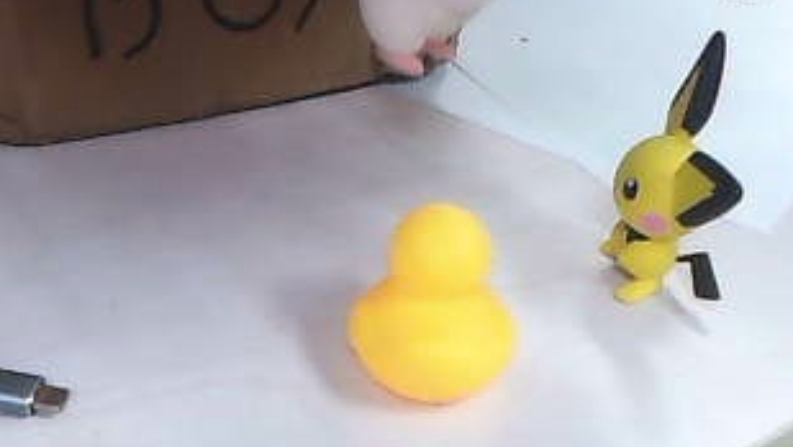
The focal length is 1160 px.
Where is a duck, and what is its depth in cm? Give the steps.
Pixel: (432, 332)
Edge pixels: (397, 394), (489, 231)
Size in the image = √((489 - 397)² + (394 - 231)²) = 187 px
True size ≈ 4.9 cm
Distance from the camera = focal length × true size / size in the image = 1160 × 4.9 / 187 = 30.4 cm
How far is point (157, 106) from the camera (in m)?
0.41
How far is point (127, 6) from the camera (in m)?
0.38
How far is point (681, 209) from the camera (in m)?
0.33
